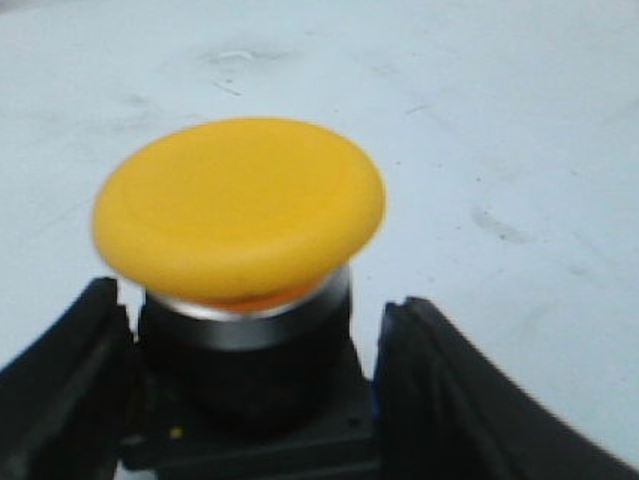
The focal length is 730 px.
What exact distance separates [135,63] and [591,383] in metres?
0.167

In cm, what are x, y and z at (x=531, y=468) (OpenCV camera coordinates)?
(2.1, 2.2, 7.6)

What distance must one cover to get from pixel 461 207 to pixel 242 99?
78mm

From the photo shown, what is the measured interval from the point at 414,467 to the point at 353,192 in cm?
3.8

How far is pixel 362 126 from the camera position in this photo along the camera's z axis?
9.14 inches

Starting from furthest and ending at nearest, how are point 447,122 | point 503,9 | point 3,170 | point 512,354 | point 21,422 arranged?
point 503,9
point 447,122
point 3,170
point 512,354
point 21,422

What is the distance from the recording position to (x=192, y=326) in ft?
0.330

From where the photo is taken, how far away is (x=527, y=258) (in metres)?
0.201

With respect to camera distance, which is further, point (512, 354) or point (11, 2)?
point (11, 2)

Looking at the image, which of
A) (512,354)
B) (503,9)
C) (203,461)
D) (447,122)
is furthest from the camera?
(503,9)

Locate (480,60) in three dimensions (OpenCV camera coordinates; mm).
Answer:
(58, -65, 267)

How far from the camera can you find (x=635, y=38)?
28.6cm

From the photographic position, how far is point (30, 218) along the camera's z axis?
0.188 meters

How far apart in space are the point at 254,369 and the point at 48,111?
149 mm

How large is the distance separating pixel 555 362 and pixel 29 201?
5.43 inches

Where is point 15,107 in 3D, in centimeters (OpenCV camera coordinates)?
(-9.3, -4.0, 21.8)

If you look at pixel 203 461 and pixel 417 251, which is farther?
pixel 417 251

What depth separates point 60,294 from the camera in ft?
0.567

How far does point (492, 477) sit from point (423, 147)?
6.23 inches

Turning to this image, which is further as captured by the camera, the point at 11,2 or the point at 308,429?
the point at 11,2

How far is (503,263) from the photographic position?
0.199 metres

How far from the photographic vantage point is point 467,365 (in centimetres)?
9.6

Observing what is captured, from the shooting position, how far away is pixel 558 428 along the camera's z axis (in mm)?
85
